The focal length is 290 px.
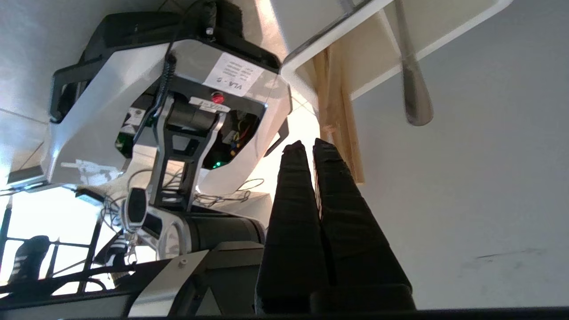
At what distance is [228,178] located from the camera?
1.028 m

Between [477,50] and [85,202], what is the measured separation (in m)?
1.550

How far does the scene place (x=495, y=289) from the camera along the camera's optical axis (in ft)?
0.605

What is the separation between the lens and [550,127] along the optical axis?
0.606 ft

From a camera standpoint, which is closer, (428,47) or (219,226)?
(428,47)

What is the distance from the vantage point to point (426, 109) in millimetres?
216

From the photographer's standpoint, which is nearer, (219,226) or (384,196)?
(384,196)

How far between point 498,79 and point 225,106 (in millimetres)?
580

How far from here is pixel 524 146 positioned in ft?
0.624

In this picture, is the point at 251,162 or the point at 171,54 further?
the point at 251,162

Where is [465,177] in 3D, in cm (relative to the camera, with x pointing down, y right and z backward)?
(1.0, 13.0, -20.6)

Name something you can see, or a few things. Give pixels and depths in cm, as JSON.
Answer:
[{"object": "chopsticks", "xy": [339, 129], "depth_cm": 23.3}, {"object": "silver spoon", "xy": [413, 89], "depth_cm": 21.9}]

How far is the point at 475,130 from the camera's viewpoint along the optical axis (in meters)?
0.208

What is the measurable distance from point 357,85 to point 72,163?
0.801 m

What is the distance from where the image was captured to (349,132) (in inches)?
9.28

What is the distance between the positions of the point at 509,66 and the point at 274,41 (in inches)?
30.37

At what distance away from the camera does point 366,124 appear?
257mm

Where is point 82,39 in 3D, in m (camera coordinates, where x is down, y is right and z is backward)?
(-0.319, -0.515, -0.731)
